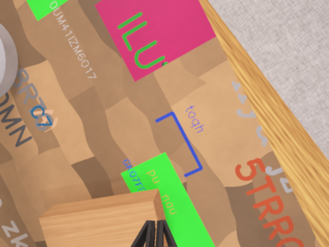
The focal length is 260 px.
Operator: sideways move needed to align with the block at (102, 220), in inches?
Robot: left: 2.2in
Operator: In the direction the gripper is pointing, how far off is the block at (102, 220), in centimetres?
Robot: roughly 8.5cm
